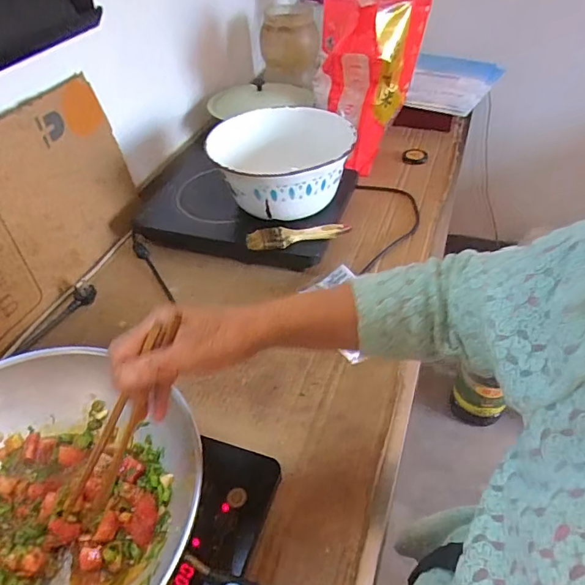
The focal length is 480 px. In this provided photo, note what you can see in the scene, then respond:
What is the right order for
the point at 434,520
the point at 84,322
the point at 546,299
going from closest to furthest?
1. the point at 546,299
2. the point at 434,520
3. the point at 84,322

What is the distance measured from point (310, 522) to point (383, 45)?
0.80 m

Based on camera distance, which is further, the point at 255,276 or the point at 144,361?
the point at 255,276

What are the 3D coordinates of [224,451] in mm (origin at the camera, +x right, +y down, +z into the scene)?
(-74, 173, 518)

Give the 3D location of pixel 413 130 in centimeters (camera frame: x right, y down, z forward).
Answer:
(29.3, -39.2, 114.8)

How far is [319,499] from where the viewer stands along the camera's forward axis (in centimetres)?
51.6

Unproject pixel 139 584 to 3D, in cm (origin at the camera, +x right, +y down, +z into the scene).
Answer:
(-13.2, 25.1, 41.0)

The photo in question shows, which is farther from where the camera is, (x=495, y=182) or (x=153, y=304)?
(x=495, y=182)

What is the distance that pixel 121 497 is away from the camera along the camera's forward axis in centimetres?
46.0

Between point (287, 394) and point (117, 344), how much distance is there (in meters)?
0.31

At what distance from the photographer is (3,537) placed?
17.55 inches

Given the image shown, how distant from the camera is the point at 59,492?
470mm

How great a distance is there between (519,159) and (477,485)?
0.90 meters

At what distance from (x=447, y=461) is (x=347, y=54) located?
111.7cm

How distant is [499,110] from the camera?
1140mm

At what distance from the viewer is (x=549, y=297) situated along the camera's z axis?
27.5cm

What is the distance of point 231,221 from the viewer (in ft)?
2.75

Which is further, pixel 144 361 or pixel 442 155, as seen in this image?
pixel 442 155

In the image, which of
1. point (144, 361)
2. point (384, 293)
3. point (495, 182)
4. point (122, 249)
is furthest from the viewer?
point (495, 182)

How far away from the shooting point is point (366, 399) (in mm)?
603

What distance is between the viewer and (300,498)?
1.702 ft

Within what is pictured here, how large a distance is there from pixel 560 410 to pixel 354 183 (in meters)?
0.76

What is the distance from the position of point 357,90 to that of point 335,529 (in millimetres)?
856
